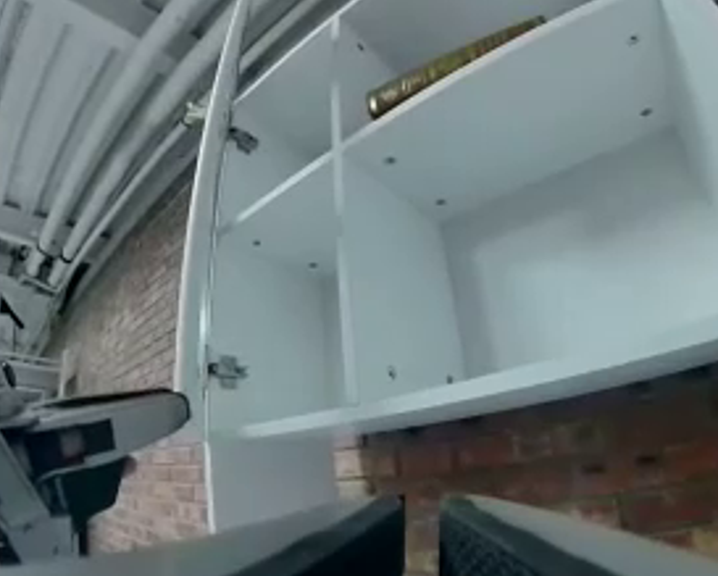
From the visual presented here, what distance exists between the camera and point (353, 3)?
1.941 ft

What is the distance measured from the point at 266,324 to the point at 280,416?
0.153 m

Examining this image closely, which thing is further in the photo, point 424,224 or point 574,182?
point 424,224

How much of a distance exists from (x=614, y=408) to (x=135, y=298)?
6.604ft

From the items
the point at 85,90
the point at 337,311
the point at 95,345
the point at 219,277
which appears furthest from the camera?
the point at 95,345

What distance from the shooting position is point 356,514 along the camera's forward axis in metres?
0.094

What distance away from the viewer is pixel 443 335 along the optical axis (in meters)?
0.537

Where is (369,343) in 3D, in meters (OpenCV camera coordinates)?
(0.010, 0.056, 0.405)

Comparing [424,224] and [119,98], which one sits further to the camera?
[119,98]

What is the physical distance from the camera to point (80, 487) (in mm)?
218

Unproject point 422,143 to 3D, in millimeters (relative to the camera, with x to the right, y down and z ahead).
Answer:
(75, -180, 476)

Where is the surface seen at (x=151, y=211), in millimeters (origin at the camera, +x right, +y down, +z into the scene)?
(-1112, -408, 2055)

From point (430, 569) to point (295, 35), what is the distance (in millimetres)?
1625

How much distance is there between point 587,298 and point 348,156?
0.359 m

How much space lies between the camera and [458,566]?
0.291 ft

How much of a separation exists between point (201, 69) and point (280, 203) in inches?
43.87

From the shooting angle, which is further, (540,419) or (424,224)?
(424,224)

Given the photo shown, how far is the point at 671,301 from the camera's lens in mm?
387

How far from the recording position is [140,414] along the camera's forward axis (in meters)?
0.241

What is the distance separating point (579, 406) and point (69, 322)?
3727mm

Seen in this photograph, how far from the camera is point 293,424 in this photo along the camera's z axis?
398 millimetres

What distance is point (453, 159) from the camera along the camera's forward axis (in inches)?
19.80

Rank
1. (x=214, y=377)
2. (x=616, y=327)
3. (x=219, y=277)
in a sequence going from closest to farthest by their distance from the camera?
(x=616, y=327) < (x=214, y=377) < (x=219, y=277)
